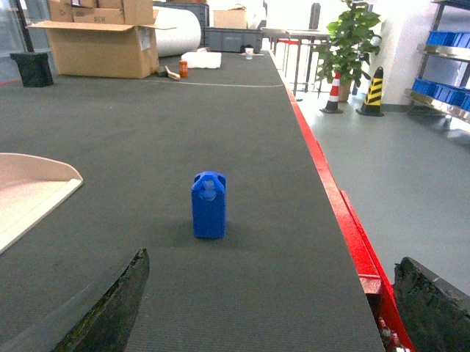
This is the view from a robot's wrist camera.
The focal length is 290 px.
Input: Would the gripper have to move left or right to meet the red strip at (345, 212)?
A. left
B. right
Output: B. right
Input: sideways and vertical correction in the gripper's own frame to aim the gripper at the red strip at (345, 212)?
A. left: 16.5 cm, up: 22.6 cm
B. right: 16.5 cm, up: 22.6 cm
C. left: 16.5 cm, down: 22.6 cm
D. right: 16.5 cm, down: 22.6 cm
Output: D. right: 16.5 cm, down: 22.6 cm
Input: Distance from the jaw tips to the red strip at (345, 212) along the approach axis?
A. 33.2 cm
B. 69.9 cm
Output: A. 33.2 cm
